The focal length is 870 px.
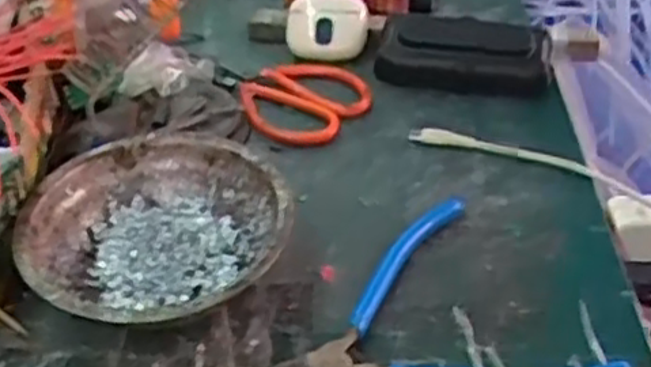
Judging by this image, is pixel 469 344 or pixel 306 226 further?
pixel 306 226

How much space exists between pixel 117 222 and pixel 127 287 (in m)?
0.04

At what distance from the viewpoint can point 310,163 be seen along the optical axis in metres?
0.50

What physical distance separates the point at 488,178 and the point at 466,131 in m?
0.04

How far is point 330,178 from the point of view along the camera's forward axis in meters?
0.50

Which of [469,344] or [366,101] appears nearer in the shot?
[469,344]

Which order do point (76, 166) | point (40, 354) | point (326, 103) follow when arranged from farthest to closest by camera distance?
point (326, 103), point (76, 166), point (40, 354)

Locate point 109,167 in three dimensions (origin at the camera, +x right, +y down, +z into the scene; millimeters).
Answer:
(-114, -8, 456)

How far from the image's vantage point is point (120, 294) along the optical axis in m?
0.42

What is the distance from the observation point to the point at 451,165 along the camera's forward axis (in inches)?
19.75

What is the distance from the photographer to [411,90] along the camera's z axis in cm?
57.1

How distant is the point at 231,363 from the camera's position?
0.40m

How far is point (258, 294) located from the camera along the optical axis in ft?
1.39

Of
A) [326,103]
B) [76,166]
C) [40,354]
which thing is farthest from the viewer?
[326,103]

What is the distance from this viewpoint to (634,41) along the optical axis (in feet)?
4.94

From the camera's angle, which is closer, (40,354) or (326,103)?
(40,354)

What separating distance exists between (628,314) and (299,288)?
15.8 centimetres

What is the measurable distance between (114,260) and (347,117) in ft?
0.59

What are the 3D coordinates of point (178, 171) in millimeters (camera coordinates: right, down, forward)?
(-79, -6, 467)

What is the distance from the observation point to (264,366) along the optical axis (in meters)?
0.40

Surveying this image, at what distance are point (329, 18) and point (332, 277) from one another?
0.750 ft

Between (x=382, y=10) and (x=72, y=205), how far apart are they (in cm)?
27.5

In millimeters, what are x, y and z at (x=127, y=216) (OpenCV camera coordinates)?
(-104, 17, 455)
